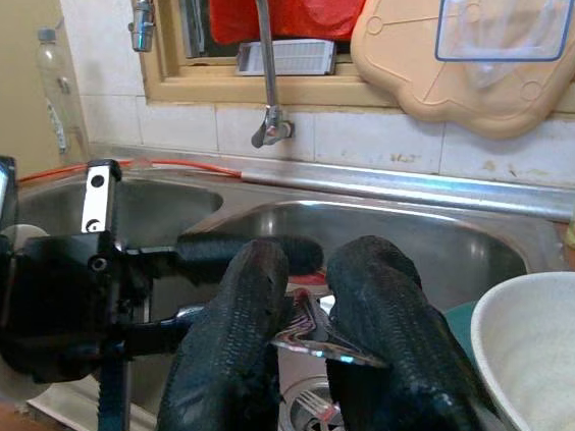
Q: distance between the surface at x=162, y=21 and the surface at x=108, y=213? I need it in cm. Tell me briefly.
Close to 69.4 centimetres.

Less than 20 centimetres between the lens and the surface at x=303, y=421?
no

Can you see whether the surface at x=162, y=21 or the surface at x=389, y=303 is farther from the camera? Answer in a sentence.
The surface at x=162, y=21 is further away.

